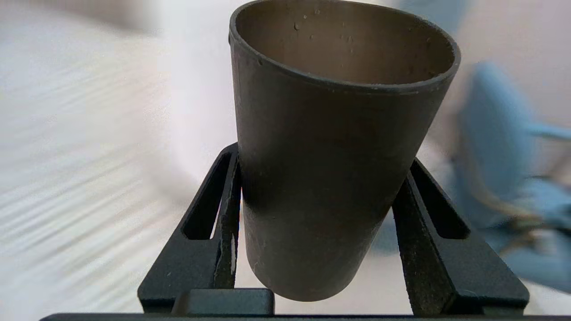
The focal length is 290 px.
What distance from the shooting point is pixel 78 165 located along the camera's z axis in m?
0.343

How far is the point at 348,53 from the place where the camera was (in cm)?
12.7

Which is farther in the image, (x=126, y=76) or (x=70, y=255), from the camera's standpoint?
(x=126, y=76)

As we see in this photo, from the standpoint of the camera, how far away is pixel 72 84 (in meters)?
0.500

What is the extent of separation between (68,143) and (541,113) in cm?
147.8

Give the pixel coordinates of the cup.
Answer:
(330, 178)

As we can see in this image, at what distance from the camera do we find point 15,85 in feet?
1.552

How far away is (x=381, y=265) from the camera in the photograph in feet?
0.916

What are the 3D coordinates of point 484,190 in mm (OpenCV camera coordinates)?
(485, 64, 702)

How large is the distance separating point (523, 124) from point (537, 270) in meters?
0.393

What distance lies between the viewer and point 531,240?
2.338ft

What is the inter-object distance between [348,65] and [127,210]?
26.8 centimetres

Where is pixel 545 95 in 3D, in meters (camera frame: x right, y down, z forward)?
(0.972, -0.253, 1.080)

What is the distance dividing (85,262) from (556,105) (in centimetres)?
148.9

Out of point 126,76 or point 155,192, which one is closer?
point 155,192

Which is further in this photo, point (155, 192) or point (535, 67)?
point (535, 67)

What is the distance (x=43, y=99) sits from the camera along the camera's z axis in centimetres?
45.1

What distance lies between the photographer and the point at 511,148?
63.8 centimetres
